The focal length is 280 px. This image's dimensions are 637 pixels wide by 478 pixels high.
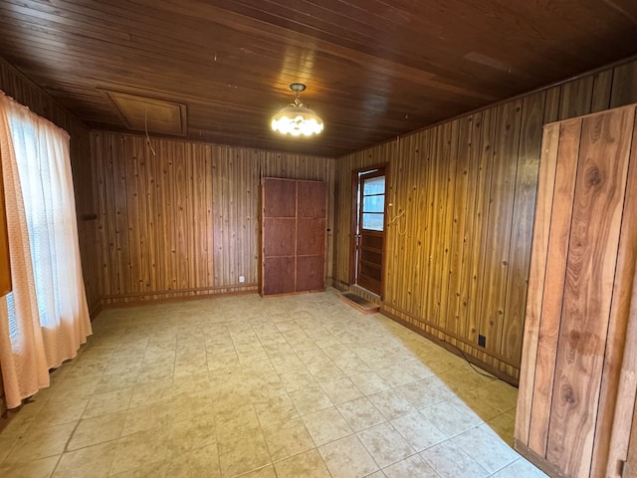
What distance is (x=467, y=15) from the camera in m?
1.50

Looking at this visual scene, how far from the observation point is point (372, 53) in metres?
1.89

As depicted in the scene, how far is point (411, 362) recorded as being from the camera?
285cm

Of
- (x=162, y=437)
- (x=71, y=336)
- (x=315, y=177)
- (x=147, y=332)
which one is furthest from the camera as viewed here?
(x=315, y=177)

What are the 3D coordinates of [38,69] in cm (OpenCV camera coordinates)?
(-224, -136, 222)

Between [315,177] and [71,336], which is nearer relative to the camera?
[71,336]

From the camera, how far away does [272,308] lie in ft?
14.3

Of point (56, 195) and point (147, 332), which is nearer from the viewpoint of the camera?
point (56, 195)

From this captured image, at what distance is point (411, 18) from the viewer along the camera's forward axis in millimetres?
1534

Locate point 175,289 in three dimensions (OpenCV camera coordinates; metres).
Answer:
(-2.33, 0.82, 4.54)

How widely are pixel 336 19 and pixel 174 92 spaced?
1787mm

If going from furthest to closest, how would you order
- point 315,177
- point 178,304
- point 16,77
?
point 315,177, point 178,304, point 16,77

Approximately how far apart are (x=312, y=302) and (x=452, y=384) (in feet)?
8.40

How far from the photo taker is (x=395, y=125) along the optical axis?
347cm

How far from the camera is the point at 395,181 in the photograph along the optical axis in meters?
3.99

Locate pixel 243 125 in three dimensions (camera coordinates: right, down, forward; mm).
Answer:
(-970, -1458, 3586)

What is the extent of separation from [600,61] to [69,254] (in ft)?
15.3

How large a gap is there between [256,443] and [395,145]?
12.4ft

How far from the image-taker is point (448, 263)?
3.20 metres

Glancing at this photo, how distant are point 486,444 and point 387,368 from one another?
0.98 metres

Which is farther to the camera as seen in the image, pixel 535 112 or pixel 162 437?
pixel 535 112

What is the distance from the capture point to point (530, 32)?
5.30 ft

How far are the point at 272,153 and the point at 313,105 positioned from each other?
2.34 metres
